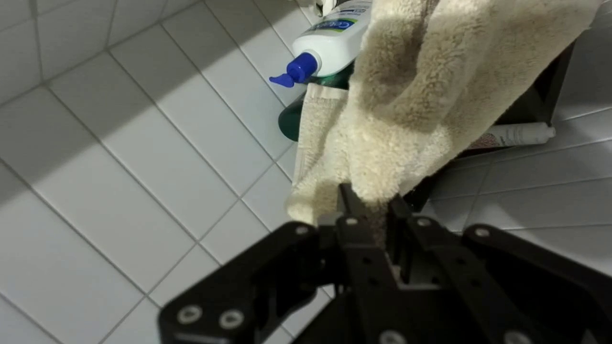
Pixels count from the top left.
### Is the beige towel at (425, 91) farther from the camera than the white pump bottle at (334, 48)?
No

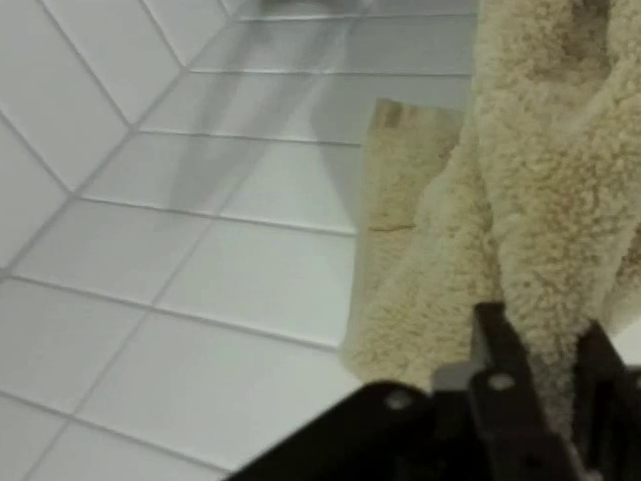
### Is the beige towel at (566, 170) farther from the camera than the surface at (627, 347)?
No

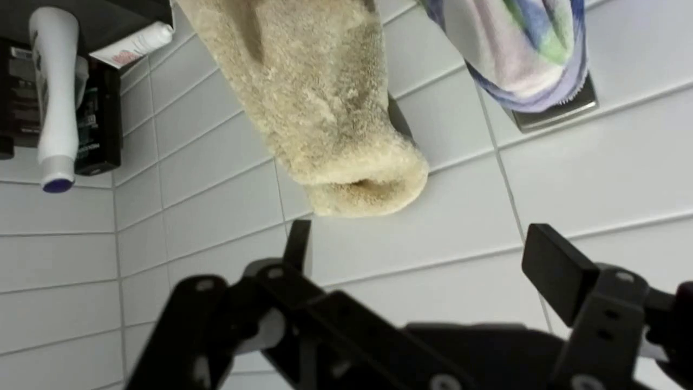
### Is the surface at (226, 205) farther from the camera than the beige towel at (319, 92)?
Yes

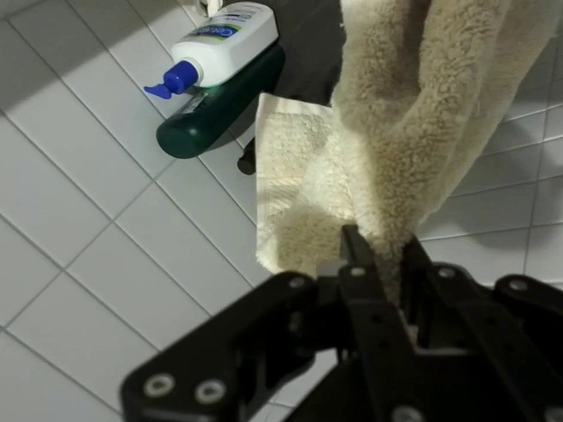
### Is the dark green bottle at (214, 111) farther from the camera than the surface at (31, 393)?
Yes

